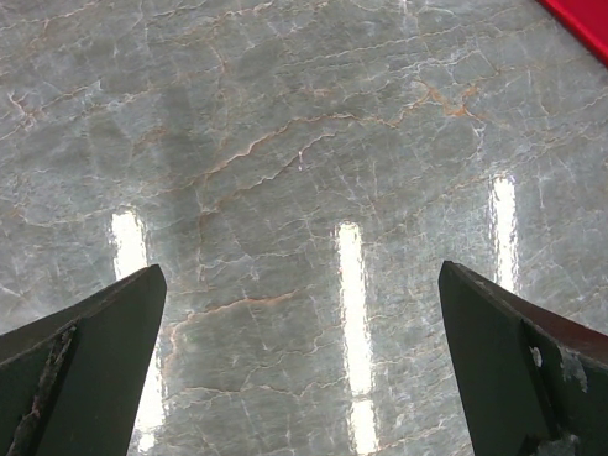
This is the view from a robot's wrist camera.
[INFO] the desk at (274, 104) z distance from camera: 31 centimetres
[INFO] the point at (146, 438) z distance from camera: 30 centimetres
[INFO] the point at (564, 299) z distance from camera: 36 centimetres
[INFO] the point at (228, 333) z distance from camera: 31 centimetres
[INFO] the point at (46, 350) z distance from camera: 9 centimetres
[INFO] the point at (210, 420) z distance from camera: 31 centimetres
